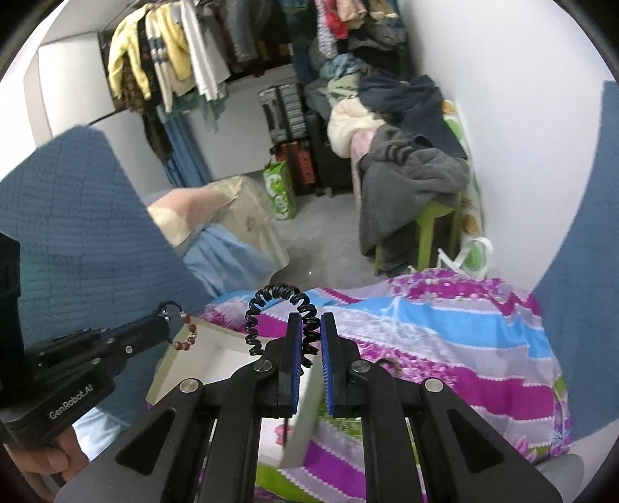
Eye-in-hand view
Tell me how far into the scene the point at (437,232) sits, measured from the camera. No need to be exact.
about 824 millimetres
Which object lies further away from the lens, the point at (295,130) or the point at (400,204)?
the point at (295,130)
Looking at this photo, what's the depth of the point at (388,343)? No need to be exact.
about 371 millimetres
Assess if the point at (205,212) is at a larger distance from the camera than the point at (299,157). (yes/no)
no
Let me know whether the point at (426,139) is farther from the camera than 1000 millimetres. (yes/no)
no
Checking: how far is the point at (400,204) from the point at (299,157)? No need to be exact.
about 1084 millimetres
